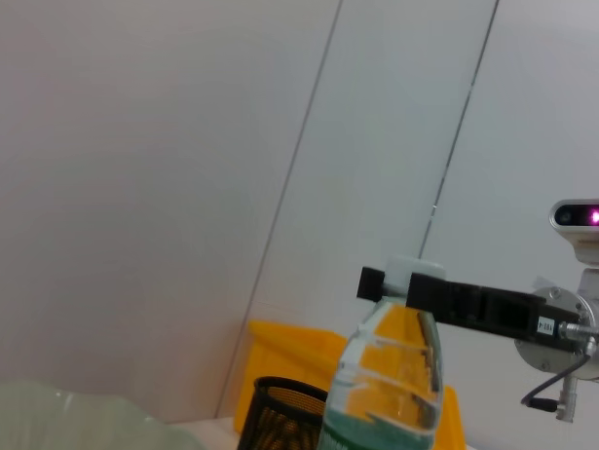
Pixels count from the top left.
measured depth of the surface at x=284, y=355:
61.5 cm
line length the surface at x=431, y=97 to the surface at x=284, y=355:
49.9 cm
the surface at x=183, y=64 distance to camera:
53.2 cm
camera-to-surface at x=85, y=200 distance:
48.6 cm
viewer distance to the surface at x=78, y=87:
45.9 cm
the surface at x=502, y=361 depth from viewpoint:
92.7 cm
